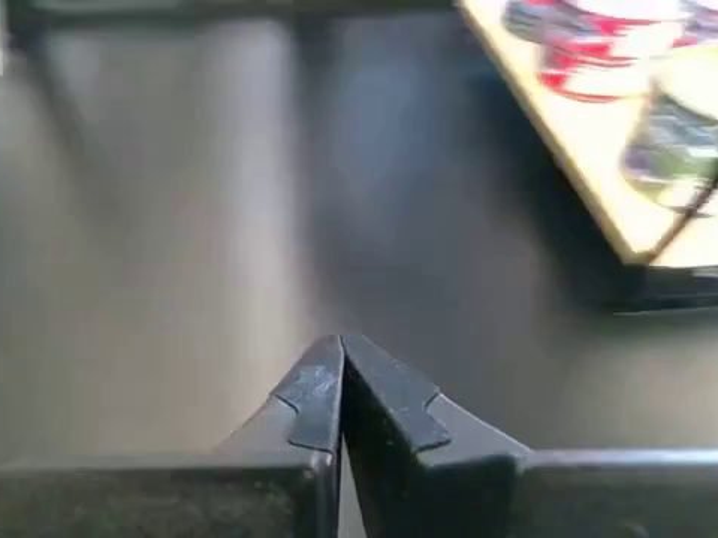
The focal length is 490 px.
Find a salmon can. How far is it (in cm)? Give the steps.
Position in the image: (611, 30)
Edges: (545, 30), (681, 30)
Span in the image = 681 − 545 = 136 px
Actual span ≈ 9.6 cm
Distance = focal length × actual span ÷ span in the image = 490 × 9.6 ÷ 136 = 34.6 cm
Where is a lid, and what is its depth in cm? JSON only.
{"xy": [714, 76], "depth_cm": 27.0}
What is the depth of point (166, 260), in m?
0.329
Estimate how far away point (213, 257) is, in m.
0.331
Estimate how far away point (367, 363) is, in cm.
8.8
